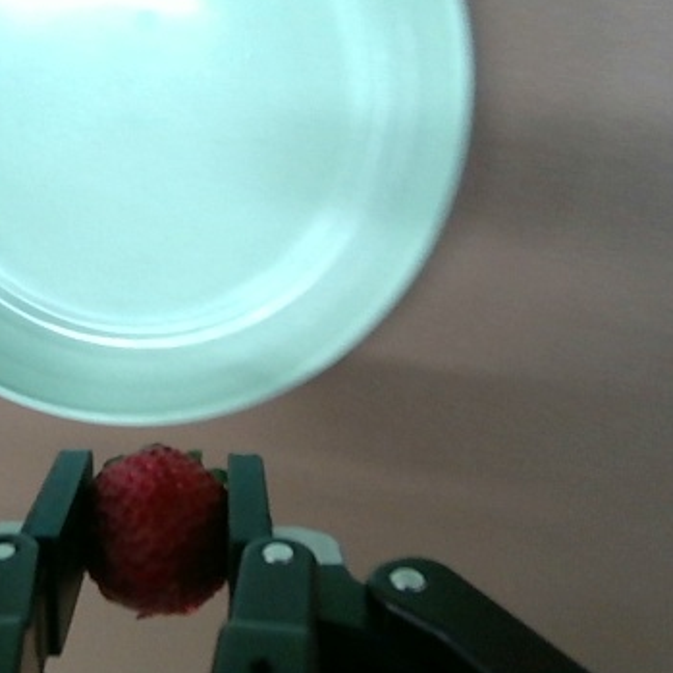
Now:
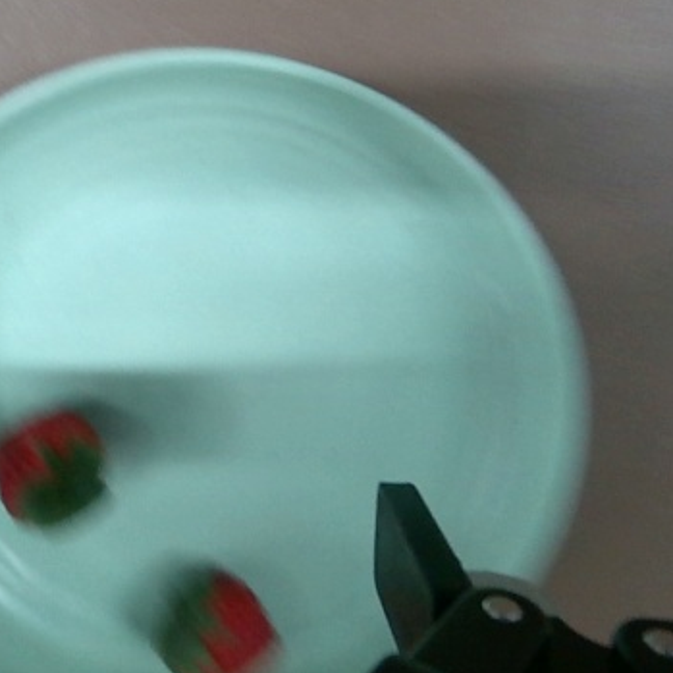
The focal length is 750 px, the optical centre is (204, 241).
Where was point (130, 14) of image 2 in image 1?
out of view
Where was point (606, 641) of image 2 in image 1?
on the gripper
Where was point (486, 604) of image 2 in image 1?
on the gripper
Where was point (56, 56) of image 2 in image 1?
out of view
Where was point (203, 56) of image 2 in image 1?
out of view
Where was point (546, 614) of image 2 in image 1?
on the gripper
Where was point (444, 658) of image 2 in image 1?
on the gripper
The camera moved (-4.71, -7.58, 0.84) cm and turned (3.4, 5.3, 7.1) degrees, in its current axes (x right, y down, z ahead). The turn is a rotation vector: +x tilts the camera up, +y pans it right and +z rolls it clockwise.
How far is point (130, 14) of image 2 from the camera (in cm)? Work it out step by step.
In image 1: out of view, so can't triangulate
Estimated depth: about 20.0 cm
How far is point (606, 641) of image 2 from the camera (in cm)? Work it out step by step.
In image 1: it moves with the camera, so can't triangulate
Estimated depth: about 23.0 cm
